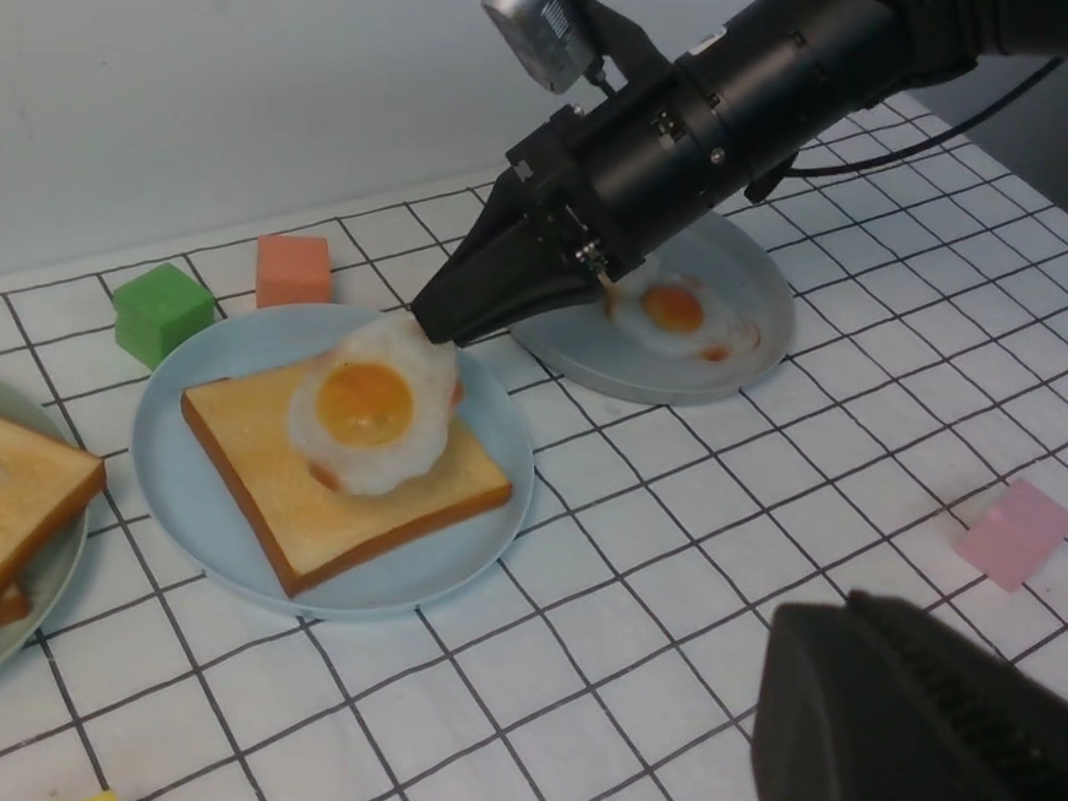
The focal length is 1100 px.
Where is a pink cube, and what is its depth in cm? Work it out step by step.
Pixel: (1024, 524)
Endpoints: (983, 571), (1049, 499)
Size in the image = sqrt((1049 - 983)^2 + (571 - 499)^2) = 98 px
Actual size: about 5.2 cm
Distance = focal length * actual size / size in the image = 1100 * 5.2 / 98 = 58.4 cm
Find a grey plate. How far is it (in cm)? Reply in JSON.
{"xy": [572, 337], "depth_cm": 64.4}
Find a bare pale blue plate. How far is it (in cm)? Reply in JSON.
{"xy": [284, 334], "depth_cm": 58.6}
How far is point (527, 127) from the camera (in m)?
0.743
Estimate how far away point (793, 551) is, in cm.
57.3
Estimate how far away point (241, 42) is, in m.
0.575
